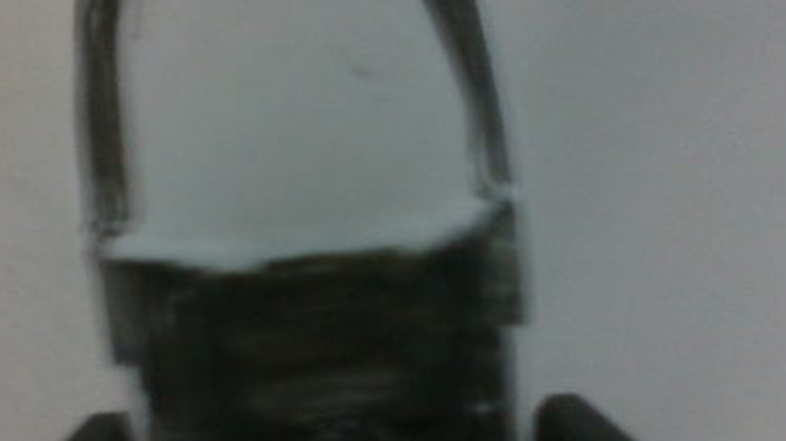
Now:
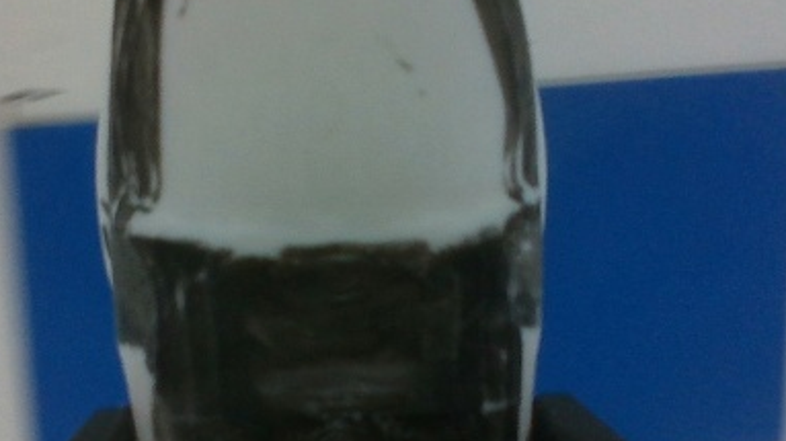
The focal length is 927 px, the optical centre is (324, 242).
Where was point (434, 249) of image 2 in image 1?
moved
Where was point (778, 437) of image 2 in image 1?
out of view
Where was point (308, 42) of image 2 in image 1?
moved
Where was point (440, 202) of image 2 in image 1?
moved
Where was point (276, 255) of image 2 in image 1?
moved
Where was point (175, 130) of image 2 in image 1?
moved
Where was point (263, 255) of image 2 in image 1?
moved
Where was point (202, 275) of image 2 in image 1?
moved
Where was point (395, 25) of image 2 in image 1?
moved
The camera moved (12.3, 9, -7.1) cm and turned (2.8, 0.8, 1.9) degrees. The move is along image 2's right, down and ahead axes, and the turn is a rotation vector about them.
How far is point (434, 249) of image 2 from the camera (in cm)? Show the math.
Same point in image 1: it moved, so can't triangulate
Depth by eye ≈ 9.6 cm
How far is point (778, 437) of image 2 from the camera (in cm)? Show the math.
Same point in image 1: out of view, so can't triangulate
Depth by eye ≈ 24.3 cm
